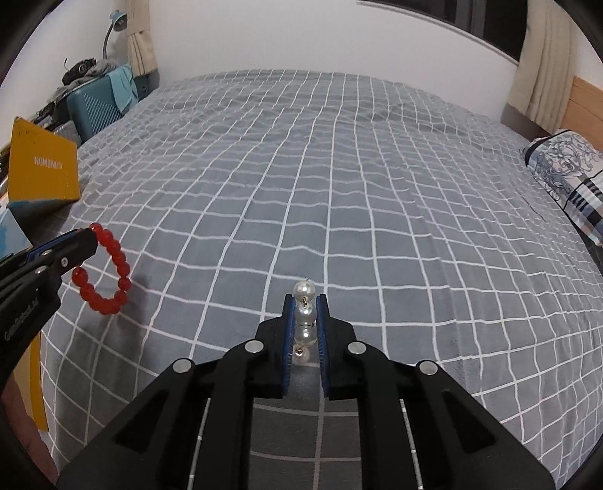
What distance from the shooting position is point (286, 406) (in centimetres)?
12.8

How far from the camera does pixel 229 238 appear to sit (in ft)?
0.744

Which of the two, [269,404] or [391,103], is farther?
[391,103]

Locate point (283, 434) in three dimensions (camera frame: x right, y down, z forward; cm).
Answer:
(-1.6, 12.4, 11.5)

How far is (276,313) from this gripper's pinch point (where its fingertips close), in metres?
0.054

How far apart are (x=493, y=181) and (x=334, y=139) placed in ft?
1.303

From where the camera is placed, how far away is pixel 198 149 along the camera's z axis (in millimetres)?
397

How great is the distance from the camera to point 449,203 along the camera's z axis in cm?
32.0

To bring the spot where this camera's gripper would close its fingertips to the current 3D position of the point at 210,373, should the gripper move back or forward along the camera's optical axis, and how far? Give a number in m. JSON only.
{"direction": "back", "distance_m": 0.065}

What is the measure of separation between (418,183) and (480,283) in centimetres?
20.9

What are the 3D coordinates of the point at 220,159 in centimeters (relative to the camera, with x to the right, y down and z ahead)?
(-15.2, -14.8, 36.1)

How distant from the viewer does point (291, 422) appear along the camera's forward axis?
121 millimetres

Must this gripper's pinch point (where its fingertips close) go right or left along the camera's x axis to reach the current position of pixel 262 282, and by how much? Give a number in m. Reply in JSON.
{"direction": "left", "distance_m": 0.040}

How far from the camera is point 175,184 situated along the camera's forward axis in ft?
0.967

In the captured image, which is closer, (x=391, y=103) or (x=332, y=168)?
(x=332, y=168)

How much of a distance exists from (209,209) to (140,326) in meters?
0.158

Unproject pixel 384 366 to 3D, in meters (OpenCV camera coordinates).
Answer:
(0.024, 0.039, 0.064)

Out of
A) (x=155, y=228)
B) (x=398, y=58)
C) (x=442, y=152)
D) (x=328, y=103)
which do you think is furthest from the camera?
(x=398, y=58)

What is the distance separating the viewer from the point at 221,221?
0.244 meters

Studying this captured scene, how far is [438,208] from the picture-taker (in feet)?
1.003

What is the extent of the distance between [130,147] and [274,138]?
1.284 feet

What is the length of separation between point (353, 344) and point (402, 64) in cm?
105.3

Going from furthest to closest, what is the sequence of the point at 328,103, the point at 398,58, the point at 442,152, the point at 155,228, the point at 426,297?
the point at 398,58 > the point at 328,103 > the point at 442,152 > the point at 155,228 > the point at 426,297

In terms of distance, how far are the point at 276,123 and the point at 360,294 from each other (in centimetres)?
47.1

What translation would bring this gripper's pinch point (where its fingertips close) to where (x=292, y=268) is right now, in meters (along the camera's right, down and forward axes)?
(-0.015, -0.016, 0.077)

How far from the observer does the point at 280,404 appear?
0.422 ft
